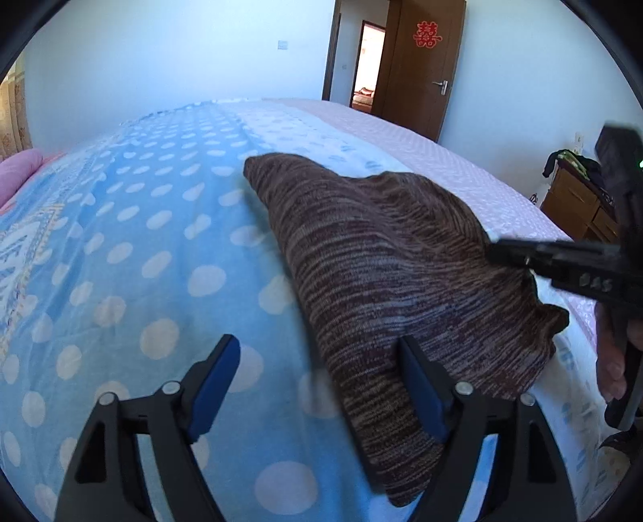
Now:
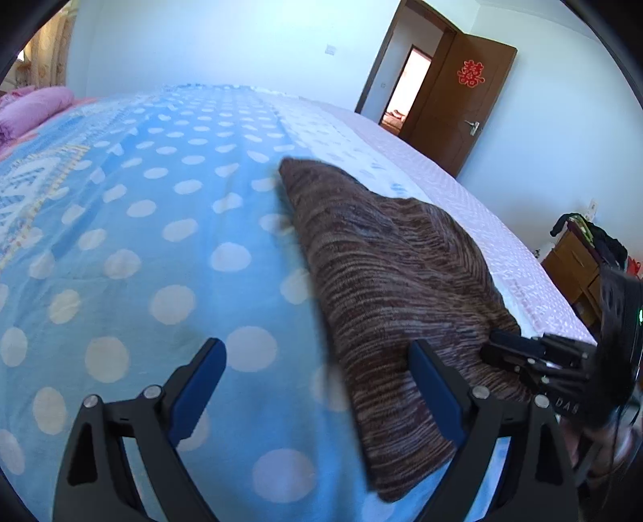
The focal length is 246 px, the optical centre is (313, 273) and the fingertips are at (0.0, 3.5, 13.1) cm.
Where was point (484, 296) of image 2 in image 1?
[484, 256]
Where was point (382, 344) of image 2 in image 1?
[362, 348]
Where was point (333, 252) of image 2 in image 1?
[307, 247]
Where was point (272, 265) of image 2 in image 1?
[247, 279]
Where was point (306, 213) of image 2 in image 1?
[279, 210]
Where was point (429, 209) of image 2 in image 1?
[405, 179]
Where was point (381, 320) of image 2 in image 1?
[360, 321]
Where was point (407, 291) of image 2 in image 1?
[394, 276]
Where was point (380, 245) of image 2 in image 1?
[359, 225]
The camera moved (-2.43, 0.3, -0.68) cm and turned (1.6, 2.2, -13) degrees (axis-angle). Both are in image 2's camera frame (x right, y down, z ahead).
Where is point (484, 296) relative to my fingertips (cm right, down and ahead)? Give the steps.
Match in image 1: (484, 256)
Lens distortion: too large to triangulate
Estimated depth ≈ 18.7 cm
Right of the camera ≈ 15.7 cm
Down from the camera ≈ 2.1 cm
Offset = (right, down, depth) − fingertips = (15.7, 2.1, 18.7) − (0.0, 3.5, 13.1) = (15.7, -1.4, 5.6) cm
Between the fingers? no
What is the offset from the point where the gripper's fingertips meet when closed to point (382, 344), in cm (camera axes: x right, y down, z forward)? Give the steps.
Match in image 1: (362, 348)
Lens distortion: small
Corrected for the turn = (362, 348) rotated by (-1.6, -2.2, 13) degrees = (334, 363)
Shift in x = 334 − 382 = -48 px
Pixels from centre = 334 − 313 = 21 px
Depth = (focal length × move right − pixels from centre × move ahead) / shift = (246 × (-2.43) − 21 × (-0.68)) / (-48) = (-597.78 − (-14.28)) / (-48) = -583.5 / (-48) = 12.2 cm
Right of the camera ≈ 3.6 cm
Down from the camera ≈ 3.7 cm
Offset = (right, down, depth) − fingertips = (3.6, 3.7, 12.2) − (0.0, 3.5, 13.1) = (3.6, 0.2, -0.9) cm
Between the fingers? maybe
